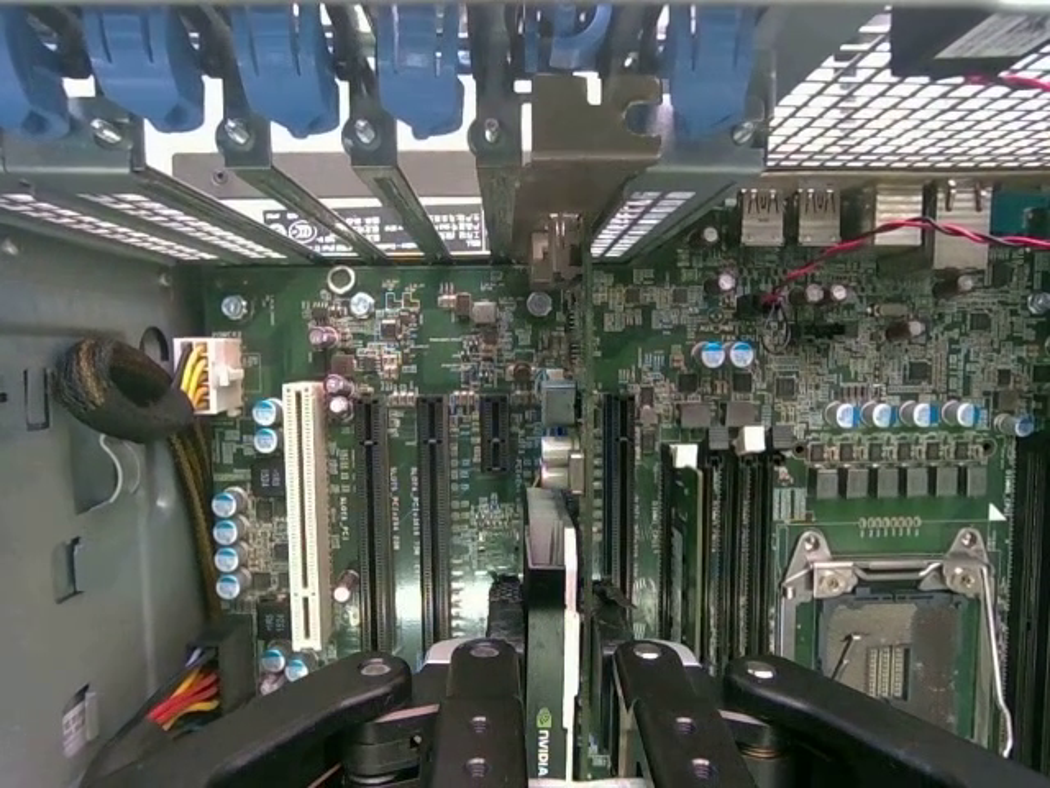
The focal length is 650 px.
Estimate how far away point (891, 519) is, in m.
0.22
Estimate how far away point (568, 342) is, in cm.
21.5
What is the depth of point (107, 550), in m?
0.17
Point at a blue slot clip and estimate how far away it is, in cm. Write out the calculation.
Position in the image: (419, 74)
Opposite edges: (375, 73), (457, 69)
Size in the image = sqrt((457 - 375)^2 + (73 - 69)^2) = 82 px
True size ≈ 1.1 cm
Depth = focal length * true size / size in the image = 650 * 1.1 / 82 = 8.7 cm
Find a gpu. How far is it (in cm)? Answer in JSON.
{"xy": [548, 598], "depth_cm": 12.5}
